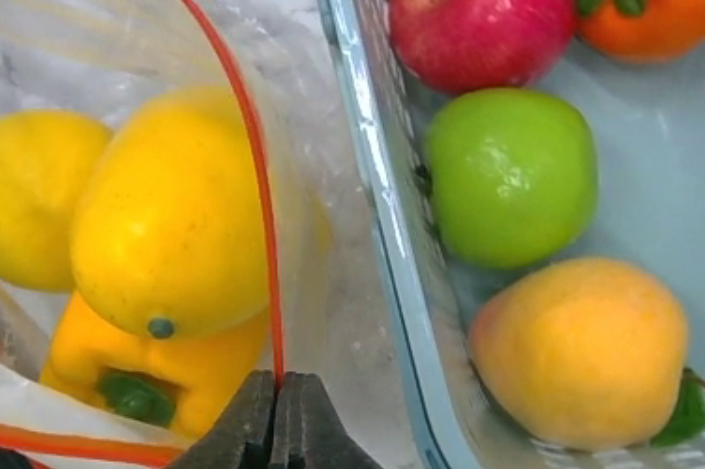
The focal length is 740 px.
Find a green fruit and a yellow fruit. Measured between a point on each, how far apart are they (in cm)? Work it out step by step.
Green fruit: pixel (509, 158), depth: about 29.6 cm
Yellow fruit: pixel (580, 346), depth: about 27.8 cm
Gap across the image: about 7.7 cm
Depth gap = 29.6 - 27.8 = 1.8 cm
Total distance = sqrt(gap across the image^2 + depth gap^2) = sqrt(7.7^2 + 1.8^2) = 7.9 cm
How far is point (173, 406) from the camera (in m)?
0.210
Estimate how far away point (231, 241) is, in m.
0.188
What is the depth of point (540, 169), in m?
0.294
